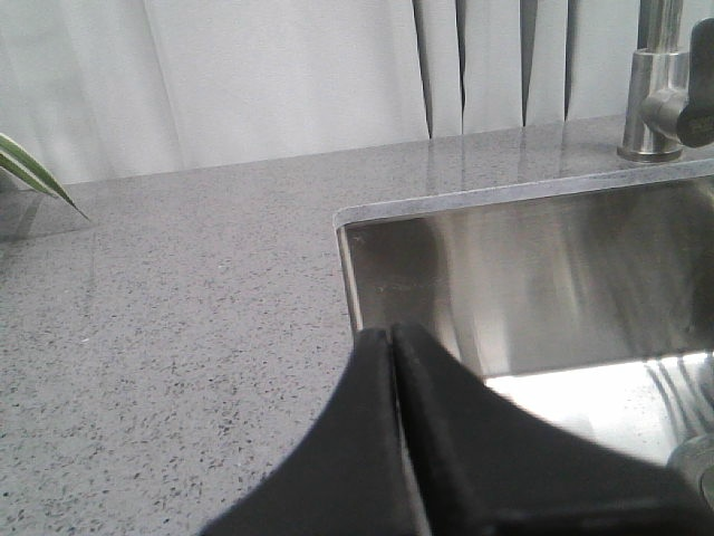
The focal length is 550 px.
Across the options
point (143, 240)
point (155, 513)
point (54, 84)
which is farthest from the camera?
point (54, 84)

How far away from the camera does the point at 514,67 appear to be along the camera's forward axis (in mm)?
550

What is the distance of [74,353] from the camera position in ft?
0.972

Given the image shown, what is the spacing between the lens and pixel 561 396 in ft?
1.663

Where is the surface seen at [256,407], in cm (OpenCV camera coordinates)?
(-4.0, 7.3, 24.7)

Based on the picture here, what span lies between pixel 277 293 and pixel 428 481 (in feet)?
0.876

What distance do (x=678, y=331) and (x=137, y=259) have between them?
1.620ft

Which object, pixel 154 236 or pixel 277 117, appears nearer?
pixel 154 236

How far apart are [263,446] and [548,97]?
0.477m

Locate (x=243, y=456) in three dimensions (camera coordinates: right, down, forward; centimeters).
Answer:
(-4.1, 8.5, 22.3)

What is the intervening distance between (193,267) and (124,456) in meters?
0.161

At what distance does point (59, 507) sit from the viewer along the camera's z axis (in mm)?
209

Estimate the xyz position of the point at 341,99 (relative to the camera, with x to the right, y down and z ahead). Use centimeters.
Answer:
(-0.4, -14.4, 55.2)

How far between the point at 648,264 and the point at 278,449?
432mm

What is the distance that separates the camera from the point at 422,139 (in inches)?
22.78

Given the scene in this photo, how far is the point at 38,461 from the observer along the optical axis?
0.231 metres

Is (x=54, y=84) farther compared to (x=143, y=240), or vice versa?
(x=54, y=84)

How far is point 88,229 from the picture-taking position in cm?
45.0

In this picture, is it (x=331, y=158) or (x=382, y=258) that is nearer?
(x=382, y=258)

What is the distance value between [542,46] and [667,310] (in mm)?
283

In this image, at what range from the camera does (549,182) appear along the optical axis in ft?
1.545

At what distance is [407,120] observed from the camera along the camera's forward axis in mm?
566

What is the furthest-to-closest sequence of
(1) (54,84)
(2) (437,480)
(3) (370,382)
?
(1) (54,84) → (3) (370,382) → (2) (437,480)
